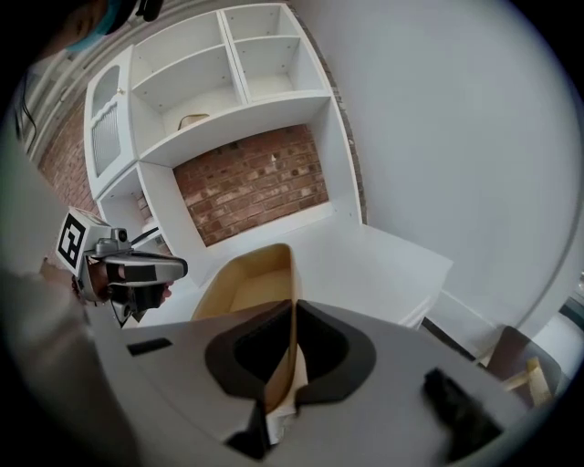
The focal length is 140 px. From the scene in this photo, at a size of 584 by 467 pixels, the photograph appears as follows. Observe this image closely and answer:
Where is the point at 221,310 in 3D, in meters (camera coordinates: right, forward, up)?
(-0.092, 0.146, -0.097)

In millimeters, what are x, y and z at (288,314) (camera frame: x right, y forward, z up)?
(-5, 95, -62)

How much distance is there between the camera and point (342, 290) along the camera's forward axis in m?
0.29

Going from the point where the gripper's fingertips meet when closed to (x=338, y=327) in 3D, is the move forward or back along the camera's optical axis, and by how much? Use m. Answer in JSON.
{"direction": "back", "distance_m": 0.045}

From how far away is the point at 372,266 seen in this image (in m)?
0.32

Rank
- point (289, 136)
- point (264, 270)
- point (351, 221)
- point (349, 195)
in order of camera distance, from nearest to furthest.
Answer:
point (264, 270)
point (349, 195)
point (351, 221)
point (289, 136)

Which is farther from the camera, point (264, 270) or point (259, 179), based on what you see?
point (259, 179)

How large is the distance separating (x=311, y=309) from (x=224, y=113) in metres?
0.52

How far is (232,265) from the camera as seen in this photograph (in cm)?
17.8

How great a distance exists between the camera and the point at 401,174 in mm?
561

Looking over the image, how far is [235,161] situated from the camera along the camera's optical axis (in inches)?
24.81

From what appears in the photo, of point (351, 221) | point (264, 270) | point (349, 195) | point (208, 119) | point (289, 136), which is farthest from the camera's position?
point (289, 136)

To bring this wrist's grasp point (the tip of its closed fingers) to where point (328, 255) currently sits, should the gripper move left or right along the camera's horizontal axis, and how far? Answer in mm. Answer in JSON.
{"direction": "right", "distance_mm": 115}

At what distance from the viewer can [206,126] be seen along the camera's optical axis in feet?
1.08

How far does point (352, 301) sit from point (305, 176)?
68.2 cm

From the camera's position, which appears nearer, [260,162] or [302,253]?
[302,253]

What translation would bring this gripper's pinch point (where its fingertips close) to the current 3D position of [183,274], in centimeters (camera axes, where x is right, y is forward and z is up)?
(-13.7, 3.9, -0.1)

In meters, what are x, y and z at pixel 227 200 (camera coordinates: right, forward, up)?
(-0.357, 0.675, 0.173)

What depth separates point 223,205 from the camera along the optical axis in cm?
67.6

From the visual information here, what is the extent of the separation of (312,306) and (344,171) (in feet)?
1.78

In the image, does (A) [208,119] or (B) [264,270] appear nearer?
(B) [264,270]

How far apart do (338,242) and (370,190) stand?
0.57 meters

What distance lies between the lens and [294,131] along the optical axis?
65.8 centimetres

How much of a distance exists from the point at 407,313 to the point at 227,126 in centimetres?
71.4

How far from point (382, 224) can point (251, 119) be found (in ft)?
3.02

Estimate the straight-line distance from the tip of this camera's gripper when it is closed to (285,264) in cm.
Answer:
7.1

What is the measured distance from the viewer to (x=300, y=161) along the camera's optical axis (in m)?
0.72
